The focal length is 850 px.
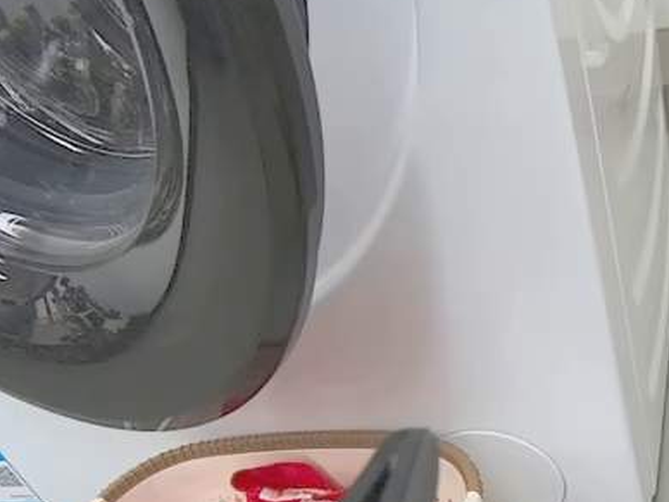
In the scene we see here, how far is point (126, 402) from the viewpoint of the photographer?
0.583 m

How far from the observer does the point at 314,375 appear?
60.4 cm

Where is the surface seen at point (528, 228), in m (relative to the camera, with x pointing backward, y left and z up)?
(-0.482, -0.107, 0.015)

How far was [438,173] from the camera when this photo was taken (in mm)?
484

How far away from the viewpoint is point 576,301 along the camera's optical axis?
1.627ft

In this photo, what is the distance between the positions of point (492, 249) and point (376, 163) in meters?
0.081

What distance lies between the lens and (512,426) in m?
0.567

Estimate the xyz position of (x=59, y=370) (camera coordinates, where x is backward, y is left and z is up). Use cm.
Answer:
(-60.5, 17.0, -7.8)

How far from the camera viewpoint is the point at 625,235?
55.5 cm

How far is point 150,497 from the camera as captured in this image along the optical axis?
26.22 inches

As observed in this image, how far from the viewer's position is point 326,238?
556 mm

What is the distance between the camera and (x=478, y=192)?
0.482 m

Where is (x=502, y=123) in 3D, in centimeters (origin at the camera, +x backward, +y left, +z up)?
(-45.5, -8.7, 6.8)
